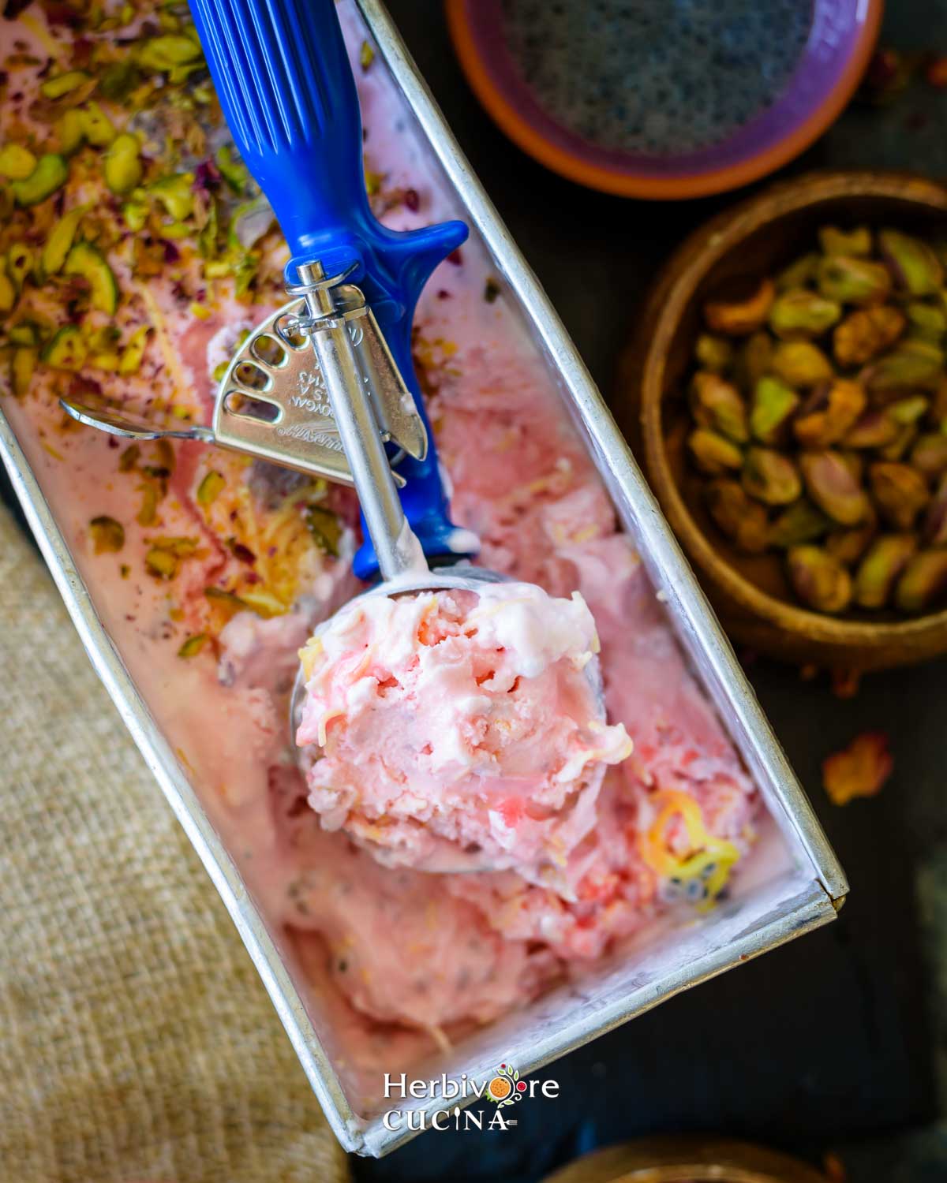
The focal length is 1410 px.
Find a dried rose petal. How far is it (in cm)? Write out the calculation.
Location: (859, 768)
Opposite edges: (829, 795), (887, 740)
Size in pixels = sqrt((887 - 829)**2 + (795 - 740)**2) = 80 px
Physical size ~ 1.8 cm
Depth = focal length * physical size / size in pixels = 1410 * 1.8 / 80 = 31.7 cm
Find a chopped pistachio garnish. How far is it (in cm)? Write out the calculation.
Location: (94, 276)
Opposite edges: (75, 245), (114, 311)
Size in pixels = sqrt((114 - 75)**2 + (311 - 245)**2) = 77 px
Physical size ~ 1.4 cm
Depth = focal length * physical size / size in pixels = 1410 * 1.4 / 77 = 25.6 cm
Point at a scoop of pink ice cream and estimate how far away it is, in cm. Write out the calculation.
Location: (458, 728)
Opposite edges: (307, 692), (622, 759)
Size in pixels = sqrt((622 - 307)**2 + (759 - 692)**2) = 322 px
Physical size ~ 5.4 cm
Depth = focal length * physical size / size in pixels = 1410 * 5.4 / 322 = 23.6 cm
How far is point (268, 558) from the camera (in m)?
0.255
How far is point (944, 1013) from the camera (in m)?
0.334
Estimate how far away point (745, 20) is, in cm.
31.0
